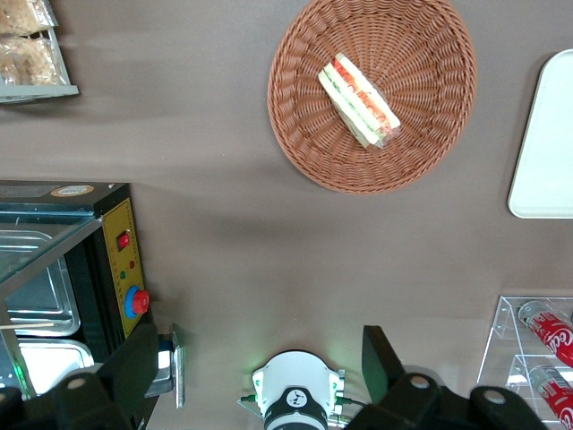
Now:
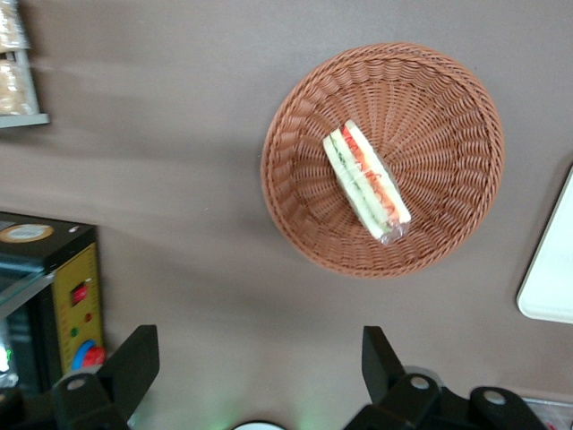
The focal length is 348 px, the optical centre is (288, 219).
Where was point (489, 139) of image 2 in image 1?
[461, 51]
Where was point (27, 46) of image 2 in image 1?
[55, 23]
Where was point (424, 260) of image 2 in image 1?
[419, 170]
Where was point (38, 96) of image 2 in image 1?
[68, 70]
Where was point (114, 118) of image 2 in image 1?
[134, 82]
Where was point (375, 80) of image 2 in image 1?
[357, 15]
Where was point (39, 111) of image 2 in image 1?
[71, 83]
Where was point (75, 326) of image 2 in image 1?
[123, 270]
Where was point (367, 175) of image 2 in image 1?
[359, 94]
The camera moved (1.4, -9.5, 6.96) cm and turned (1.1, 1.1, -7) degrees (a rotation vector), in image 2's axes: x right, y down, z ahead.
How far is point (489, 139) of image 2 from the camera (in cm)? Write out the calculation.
In image 1: (461, 51)
Lens distortion: small
Corrected for the turn = (461, 51) rotated by (-1.1, -1.1, 7) degrees = (470, 82)
Disparity in y = 82 - 139 = -57 px
Pixels from centre = 82 - 219 = -137 px
Depth = (focal length × move down - pixels from centre × move ahead) / disparity = (348 × (-9.5) - (-137) × 6.96) / (-57) = (-3306 - (-953.52)) / (-57) = -2352.48 / (-57) = 41.3 cm
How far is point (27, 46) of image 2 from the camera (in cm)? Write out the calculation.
In image 1: (55, 23)
Lens distortion: small
Corrected for the turn = (55, 23) rotated by (-1.1, -1.1, 7) degrees = (73, 2)
Disparity in x = 73 - 27 = 46 px
Pixels from centre = 73 - 288 = -215 px
Depth = (focal length × move right - pixels from centre × move ahead) / disparity = (348 × 1.4 - (-215) × 6.96) / 46 = (487.2 - (-1496.4)) / 46 = 1983.6 / 46 = 43.1 cm
